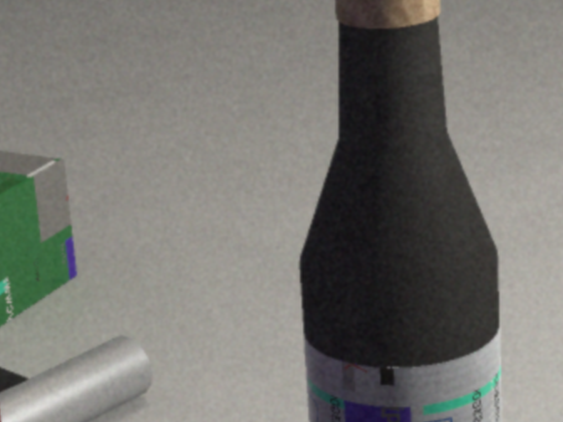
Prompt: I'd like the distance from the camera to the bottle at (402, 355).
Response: It's about 22.7 inches away.

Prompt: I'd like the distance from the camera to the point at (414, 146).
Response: It's about 22.4 inches away.

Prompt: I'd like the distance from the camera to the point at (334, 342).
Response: It's about 23.0 inches away.

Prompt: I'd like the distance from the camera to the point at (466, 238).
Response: It's about 22.7 inches away.

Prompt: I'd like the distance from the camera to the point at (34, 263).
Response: It's about 36.4 inches away.

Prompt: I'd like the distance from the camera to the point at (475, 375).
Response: It's about 23.1 inches away.

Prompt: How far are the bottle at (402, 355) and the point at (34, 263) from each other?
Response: Around 15.0 inches, point to point.

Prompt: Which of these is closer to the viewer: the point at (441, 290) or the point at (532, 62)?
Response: The point at (441, 290) is in front.

